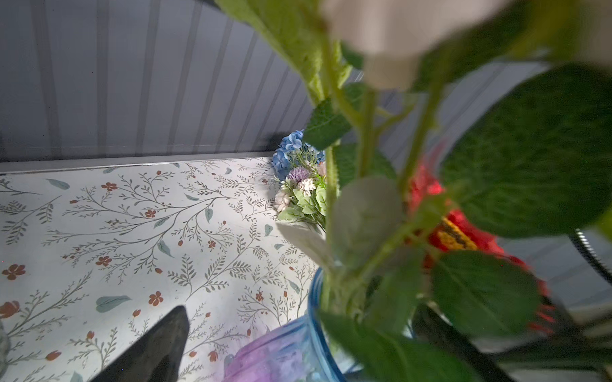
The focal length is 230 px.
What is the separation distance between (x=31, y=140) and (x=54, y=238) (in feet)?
0.535

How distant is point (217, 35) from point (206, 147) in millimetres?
238

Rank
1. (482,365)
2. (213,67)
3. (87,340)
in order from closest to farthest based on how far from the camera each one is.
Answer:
1. (482,365)
2. (87,340)
3. (213,67)

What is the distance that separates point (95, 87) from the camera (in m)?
0.328

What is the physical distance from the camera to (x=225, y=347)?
293 millimetres

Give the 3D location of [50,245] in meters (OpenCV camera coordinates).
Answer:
(-0.313, 0.062, 0.269)

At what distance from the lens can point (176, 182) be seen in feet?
1.396

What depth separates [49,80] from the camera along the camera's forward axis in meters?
0.292

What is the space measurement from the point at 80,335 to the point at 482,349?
1.147 feet

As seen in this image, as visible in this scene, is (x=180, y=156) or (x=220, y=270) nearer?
(x=220, y=270)

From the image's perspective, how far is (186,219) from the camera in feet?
1.263

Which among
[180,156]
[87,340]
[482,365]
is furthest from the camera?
[180,156]

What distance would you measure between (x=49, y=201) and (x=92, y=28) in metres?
0.225

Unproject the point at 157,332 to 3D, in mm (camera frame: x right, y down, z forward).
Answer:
(-51, 45, 77)

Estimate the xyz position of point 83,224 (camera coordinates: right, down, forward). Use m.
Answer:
(-0.305, 0.043, 0.301)

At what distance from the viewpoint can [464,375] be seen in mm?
61

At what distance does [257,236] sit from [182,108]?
278 millimetres

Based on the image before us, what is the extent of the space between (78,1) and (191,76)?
158 mm

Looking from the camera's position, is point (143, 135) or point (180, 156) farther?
point (180, 156)

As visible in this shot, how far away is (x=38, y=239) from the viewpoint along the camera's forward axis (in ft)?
0.875

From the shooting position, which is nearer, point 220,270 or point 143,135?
point 220,270

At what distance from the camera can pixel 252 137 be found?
0.621 meters

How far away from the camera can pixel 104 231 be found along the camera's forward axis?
309 mm
